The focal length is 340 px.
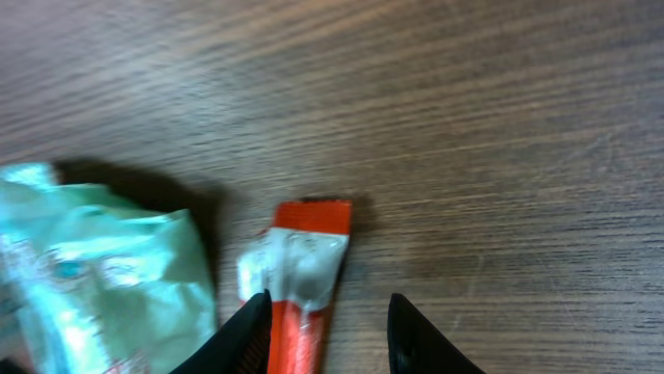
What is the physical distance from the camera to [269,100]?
10.4 cm

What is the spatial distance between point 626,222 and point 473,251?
3.9 cm

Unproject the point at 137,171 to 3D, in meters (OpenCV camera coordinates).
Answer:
(-0.071, -0.005, 0.123)

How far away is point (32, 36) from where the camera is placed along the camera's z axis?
0.120m

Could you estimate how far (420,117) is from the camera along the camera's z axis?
3.74 inches

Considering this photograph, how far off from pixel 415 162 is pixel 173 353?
0.345 ft

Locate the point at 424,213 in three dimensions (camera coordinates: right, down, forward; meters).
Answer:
(0.029, 0.008, 0.102)

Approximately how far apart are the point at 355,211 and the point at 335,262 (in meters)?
0.017

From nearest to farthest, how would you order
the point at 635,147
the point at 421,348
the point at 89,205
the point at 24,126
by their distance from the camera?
1. the point at 421,348
2. the point at 635,147
3. the point at 89,205
4. the point at 24,126

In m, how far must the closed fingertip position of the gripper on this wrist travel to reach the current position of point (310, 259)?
0.015

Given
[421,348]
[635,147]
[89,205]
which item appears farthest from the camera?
[89,205]

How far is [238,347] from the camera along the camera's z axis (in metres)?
0.066

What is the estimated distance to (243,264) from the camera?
0.390 ft

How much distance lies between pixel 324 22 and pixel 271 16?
0.053 feet

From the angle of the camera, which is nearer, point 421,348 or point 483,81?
point 421,348

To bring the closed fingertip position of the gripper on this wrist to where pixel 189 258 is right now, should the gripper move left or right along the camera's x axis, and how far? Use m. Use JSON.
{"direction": "left", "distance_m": 0.046}

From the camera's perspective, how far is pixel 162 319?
11.3cm

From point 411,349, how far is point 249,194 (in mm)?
70

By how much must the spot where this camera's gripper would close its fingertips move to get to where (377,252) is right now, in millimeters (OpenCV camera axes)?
(16, -13, 14)

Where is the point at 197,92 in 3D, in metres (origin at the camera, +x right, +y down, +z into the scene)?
(-0.043, -0.030, 0.110)

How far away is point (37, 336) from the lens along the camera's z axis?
113 millimetres

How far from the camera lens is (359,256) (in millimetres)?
111

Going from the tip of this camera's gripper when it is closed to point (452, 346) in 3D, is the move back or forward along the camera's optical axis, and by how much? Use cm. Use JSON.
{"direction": "back", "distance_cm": 3.1}

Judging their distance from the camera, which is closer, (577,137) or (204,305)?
(577,137)

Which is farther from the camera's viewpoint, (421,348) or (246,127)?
(246,127)

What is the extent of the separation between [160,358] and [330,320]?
6.0 centimetres

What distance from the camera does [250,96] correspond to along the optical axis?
0.106m
